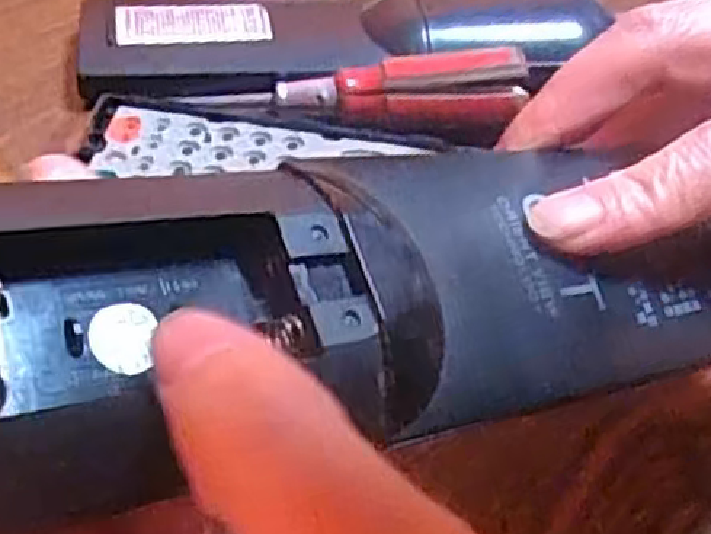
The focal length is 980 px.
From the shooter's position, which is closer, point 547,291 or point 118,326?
point 118,326

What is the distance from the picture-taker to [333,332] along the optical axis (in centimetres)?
14.1

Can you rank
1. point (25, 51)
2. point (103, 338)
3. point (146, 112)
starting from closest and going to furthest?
1. point (103, 338)
2. point (146, 112)
3. point (25, 51)

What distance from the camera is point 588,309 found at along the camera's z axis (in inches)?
6.93

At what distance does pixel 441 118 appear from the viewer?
0.332 m

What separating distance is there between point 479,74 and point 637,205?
0.543 ft

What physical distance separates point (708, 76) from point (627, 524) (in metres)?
0.110

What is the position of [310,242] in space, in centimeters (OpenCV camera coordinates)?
(-0.7, -0.4, 14.7)

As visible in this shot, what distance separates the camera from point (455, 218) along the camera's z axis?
6.80 inches

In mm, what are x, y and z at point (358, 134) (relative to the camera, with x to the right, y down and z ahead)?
(1, -44, 327)

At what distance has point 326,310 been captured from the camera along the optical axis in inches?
5.60

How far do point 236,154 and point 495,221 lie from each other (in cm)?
16.0

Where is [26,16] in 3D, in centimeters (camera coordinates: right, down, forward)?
(-12.5, -9.5, 37.7)

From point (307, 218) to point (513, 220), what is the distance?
4.6 centimetres

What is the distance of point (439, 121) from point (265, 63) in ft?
0.214

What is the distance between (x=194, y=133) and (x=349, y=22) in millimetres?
79

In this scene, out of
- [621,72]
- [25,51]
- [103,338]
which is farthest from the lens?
[25,51]

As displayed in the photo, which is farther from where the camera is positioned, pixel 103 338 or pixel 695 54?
pixel 695 54

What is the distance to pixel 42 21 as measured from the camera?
1.230 ft

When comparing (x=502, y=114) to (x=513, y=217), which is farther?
(x=502, y=114)

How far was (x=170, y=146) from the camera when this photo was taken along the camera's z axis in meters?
0.318

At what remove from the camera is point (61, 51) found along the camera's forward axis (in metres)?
0.363

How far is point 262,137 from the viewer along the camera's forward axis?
32.5 cm
